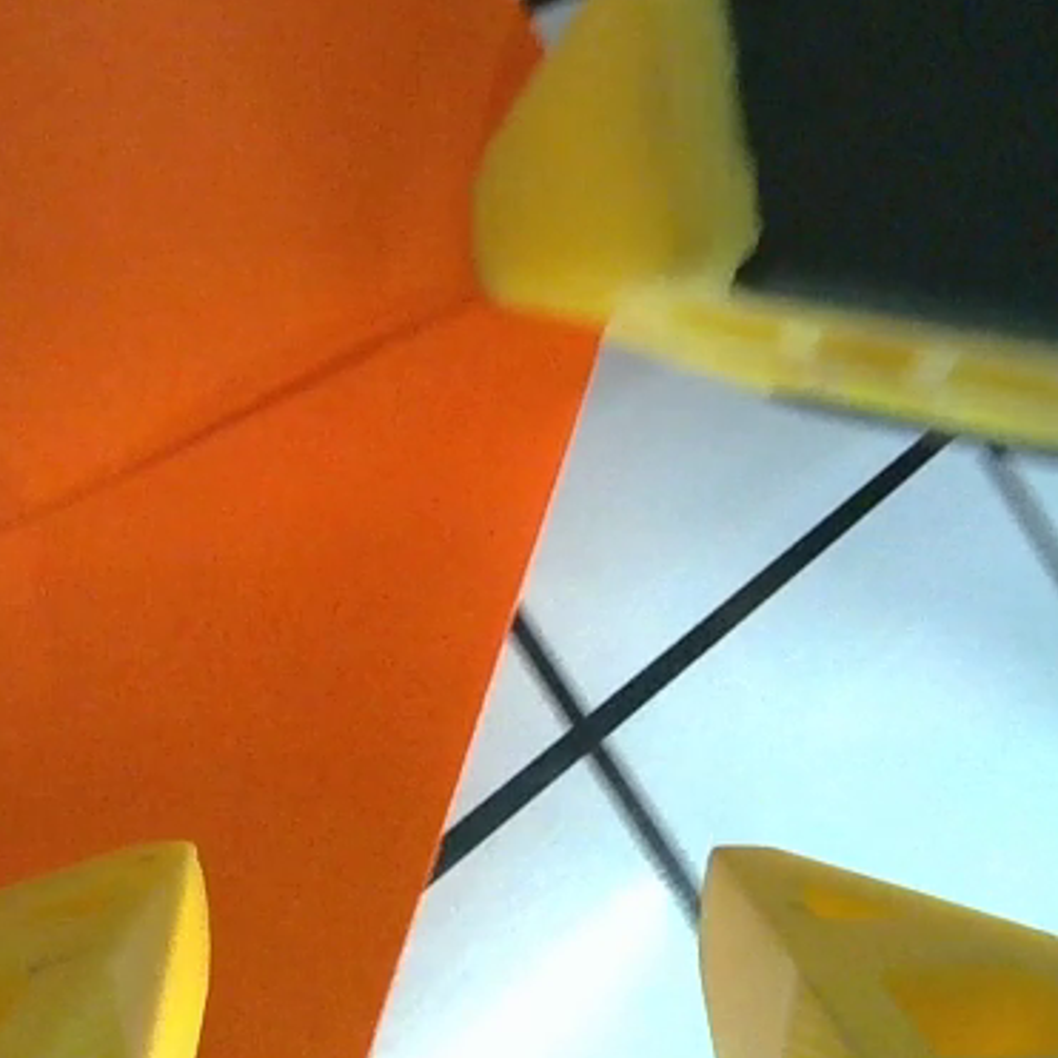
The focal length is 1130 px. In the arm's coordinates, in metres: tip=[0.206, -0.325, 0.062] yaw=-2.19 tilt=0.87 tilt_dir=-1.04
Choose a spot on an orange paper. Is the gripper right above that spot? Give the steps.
Orange paper: at (44, 135)
Spot straight below the gripper: (275, 886)
Error right in the image ≈ -0.037 m
Error up in the image ≈ 0.093 m
Image right, in the arm's axes = (cos(yaw), sin(yaw)) = (cos(-2.19), sin(-2.19)) = (-0.580, -0.814)
Image up, in the arm's axes = (-sin(yaw), cos(yaw)) = (0.814, -0.580)
Move = error right · image right + error up · image up = -0.037 · (-0.580, -0.814) + 0.093 · (0.814, -0.580) = (0.097, -0.024) m
Goal = tip + move = (0.206, -0.325) + (0.097, -0.024) = (0.303, -0.349) m
Distance to move = √(0.097² + (-0.024)²) = 0.100 m
Lined up (within 0.02 m)? 0.100 ≥ 0.02, so no
